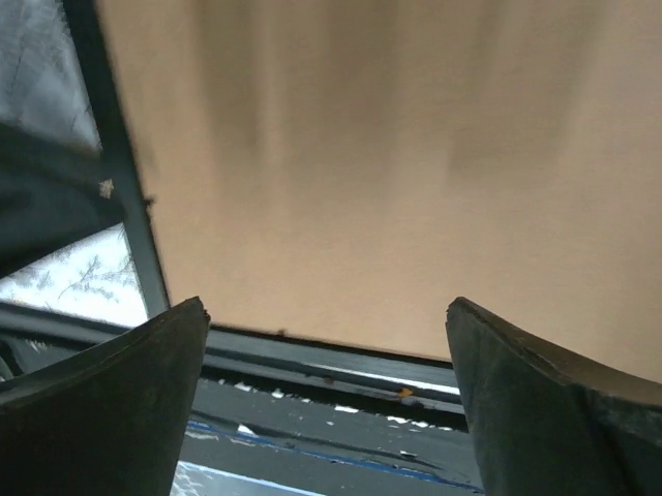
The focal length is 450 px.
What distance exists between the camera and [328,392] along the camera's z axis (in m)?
0.299

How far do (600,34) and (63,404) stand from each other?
0.189 meters

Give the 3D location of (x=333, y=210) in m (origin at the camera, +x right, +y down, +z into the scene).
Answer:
(0.001, -0.018, 0.219)

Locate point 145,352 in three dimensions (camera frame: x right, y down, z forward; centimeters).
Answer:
(-4.2, 2.4, 10.1)

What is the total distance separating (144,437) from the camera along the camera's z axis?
0.326ft

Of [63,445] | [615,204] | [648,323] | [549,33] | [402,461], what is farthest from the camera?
[402,461]

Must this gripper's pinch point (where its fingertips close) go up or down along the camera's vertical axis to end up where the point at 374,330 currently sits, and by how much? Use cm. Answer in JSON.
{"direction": "down", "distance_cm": 2.7}

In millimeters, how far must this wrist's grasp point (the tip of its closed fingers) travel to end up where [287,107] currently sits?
94

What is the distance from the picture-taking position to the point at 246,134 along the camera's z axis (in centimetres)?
20.5

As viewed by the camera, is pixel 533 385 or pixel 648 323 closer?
pixel 533 385

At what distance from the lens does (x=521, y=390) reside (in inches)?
3.64

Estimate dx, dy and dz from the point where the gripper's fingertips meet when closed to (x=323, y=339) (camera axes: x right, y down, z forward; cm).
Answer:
(-0.3, 3.5, 11.9)

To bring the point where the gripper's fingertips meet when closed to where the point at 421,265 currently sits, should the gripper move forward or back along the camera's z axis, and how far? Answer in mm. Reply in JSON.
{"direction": "forward", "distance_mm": 77}

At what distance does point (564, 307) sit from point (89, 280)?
0.279 m

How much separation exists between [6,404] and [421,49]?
16.6 cm

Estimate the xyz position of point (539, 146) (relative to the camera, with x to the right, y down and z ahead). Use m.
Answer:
(0.085, -0.041, 0.182)

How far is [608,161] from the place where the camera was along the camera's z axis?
0.589 ft

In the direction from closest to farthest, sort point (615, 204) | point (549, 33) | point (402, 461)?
point (549, 33)
point (615, 204)
point (402, 461)

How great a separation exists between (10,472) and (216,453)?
345 mm

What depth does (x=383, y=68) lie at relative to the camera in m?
0.177

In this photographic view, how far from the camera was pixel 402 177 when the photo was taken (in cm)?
20.2

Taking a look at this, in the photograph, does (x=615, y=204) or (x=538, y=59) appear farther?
(x=615, y=204)

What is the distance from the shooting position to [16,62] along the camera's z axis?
0.208 m

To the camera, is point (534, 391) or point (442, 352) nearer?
point (534, 391)

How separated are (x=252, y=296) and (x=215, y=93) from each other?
11.6 cm

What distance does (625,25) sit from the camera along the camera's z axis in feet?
0.502

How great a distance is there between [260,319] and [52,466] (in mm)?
203
